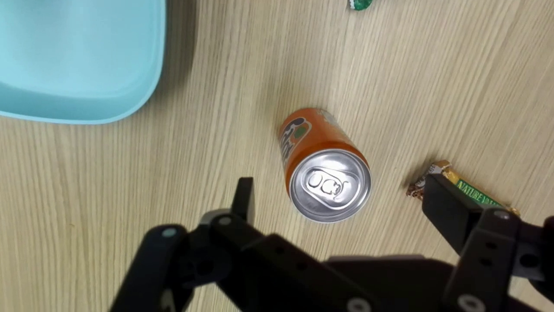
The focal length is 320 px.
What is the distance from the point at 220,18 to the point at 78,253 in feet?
0.93

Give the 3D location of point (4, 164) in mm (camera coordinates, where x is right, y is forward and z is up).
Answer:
(-257, 298, -8)

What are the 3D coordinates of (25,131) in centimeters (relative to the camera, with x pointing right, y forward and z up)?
(-22.9, 28.7, 2.3)

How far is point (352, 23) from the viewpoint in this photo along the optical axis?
0.27 metres

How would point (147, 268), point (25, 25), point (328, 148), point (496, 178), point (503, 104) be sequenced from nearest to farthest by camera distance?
point (147, 268)
point (328, 148)
point (25, 25)
point (503, 104)
point (496, 178)

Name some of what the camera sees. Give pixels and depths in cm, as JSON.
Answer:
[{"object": "can", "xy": [326, 177], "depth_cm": 20.1}]

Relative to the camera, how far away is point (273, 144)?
302 millimetres

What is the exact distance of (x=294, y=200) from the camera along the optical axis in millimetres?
205

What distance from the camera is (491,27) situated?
270 mm

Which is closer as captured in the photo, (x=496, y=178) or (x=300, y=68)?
(x=300, y=68)

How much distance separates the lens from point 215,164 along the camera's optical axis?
1.007 ft

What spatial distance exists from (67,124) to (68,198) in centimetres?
7.7

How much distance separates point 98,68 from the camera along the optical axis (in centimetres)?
26.8

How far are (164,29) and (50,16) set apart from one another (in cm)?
10.1

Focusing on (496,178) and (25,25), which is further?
(496,178)

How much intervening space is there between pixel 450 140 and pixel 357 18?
5.79 inches

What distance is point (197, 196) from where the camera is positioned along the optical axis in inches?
12.55

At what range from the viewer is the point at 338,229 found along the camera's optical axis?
339 millimetres
